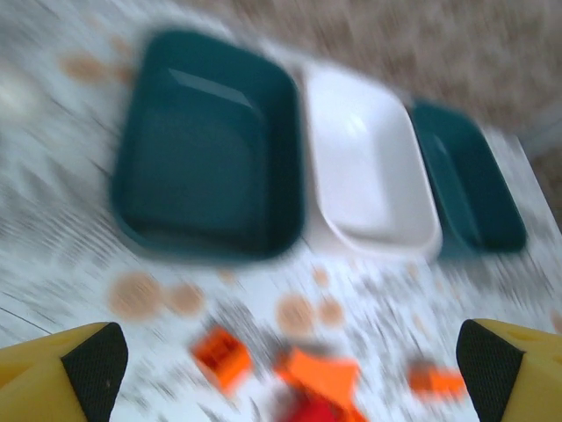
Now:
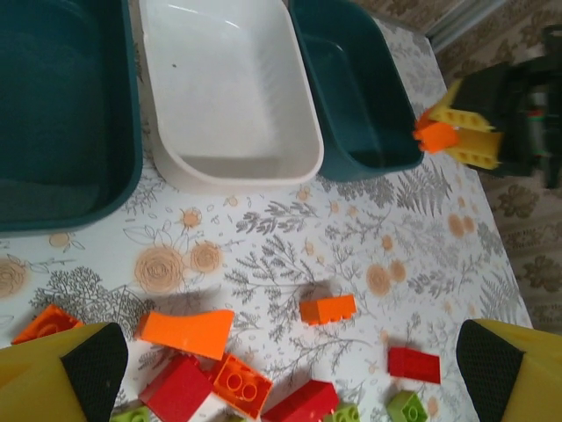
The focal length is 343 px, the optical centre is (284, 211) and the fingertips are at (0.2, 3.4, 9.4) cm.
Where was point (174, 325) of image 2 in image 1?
[312, 366]
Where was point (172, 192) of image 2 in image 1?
[309, 253]
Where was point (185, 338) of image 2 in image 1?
[320, 380]
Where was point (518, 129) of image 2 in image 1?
out of view
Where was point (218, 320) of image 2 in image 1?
[343, 370]
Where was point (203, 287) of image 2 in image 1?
[328, 339]
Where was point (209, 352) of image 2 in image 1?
[339, 399]
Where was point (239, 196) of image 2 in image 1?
[359, 264]
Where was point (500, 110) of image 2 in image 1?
out of view
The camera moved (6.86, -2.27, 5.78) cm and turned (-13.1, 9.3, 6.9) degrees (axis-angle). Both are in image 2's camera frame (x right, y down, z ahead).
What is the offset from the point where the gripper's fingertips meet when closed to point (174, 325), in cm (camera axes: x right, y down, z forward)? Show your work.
Match in image 1: (312, 366)
Lens distortion: small
Without the rotation = (312, 366) rotated by (13.1, -9.3, -6.9) degrees = (269, 278)
Parallax in x = 269 - 174 = 95 px
Pixels from centre = 269 - 284 = -15 px
Depth = (focal length * move right - pixels from centre * move ahead) / parallax = (343 * 6.86 - (-15) * 5.78) / 95 = (2352.98 - (-86.7)) / 95 = 2439.68 / 95 = 25.7 cm
Right of the camera = (x - centre x) * depth / focal length = (174 - 284) * 25.7 / 343 = -8.2 cm
Down from the camera = (y - centre y) * depth / focal length = (325 - 211) * 25.7 / 343 = 8.5 cm
Offset = (right, down, depth) - fingertips = (-8.2, 8.5, 25.7) - (0.2, 3.4, 9.4) = (-8.4, 5.1, 16.3) cm
Between the fingers? no
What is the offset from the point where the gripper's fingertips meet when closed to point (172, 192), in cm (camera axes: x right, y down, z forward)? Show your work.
Match in image 1: (309, 253)
Lens distortion: small
Without the rotation = (309, 253) rotated by (13.1, -9.3, -6.9) degrees = (253, 174)
Parallax in x = 253 - 172 = 81 px
Pixels from centre = 253 - 284 = -31 px
Depth = (focal length * move right - pixels from centre * move ahead) / parallax = (343 * 6.86 - (-31) * 5.78) / 81 = (2352.98 - (-179.18)) / 81 = 2532.16 / 81 = 31.3 cm
Right of the camera = (x - centre x) * depth / focal length = (172 - 284) * 31.3 / 343 = -10.2 cm
Down from the camera = (y - centre y) * depth / focal length = (192 - 211) * 31.3 / 343 = -1.7 cm
Offset = (right, down, depth) - fingertips = (-10.2, -1.7, 31.3) - (0.2, 3.4, 9.4) = (-10.4, -5.1, 21.9) cm
Between the fingers? no
